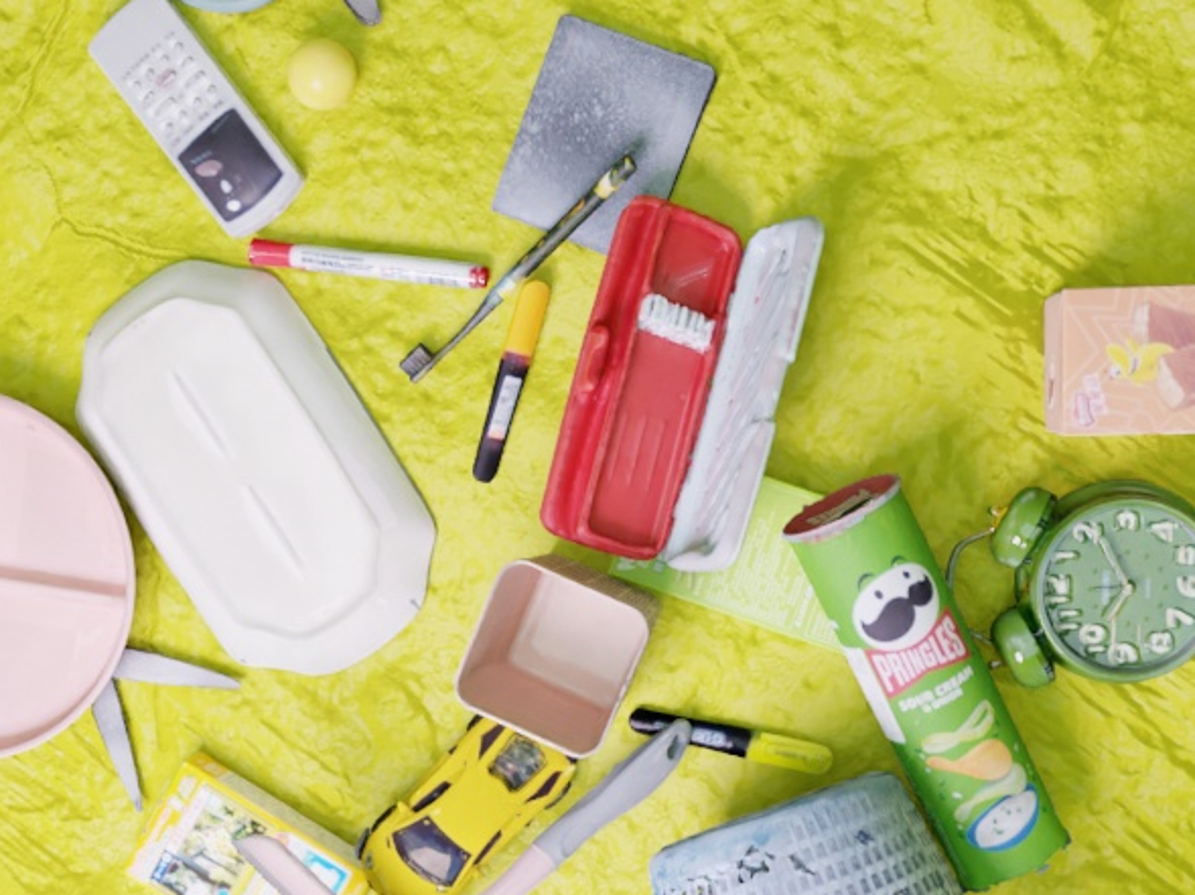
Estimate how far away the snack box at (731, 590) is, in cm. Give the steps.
Edge pixels: (609, 563), (839, 639)
Physical span ≈ 14.1 cm
Apparent span = sqrt((839 - 609)^2 + (639 - 563)^2) = 242 px
Focal length ≈ 1860 px
Distance = focal length * physical span / apparent span = 1860 * 14.1 / 242 = 108.4 cm
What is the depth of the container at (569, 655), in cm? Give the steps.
Edge pixels: (590, 568), (519, 732)
Physical span ≈ 10.2 cm
Apparent span = sqrt((590 - 519)^2 + (732 - 568)^2) = 179 px
Distance = focal length * physical span / apparent span = 1860 * 10.2 / 179 = 106.0 cm
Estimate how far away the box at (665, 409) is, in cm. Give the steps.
Edge pixels: (716, 222), (627, 558)
Physical span ≈ 19.0 cm
Apparent span = sqrt((716 - 627)^2 + (558 - 222)^2) = 348 px
Distance = focal length * physical span / apparent span = 1860 * 19.0 / 348 = 101.6 cm
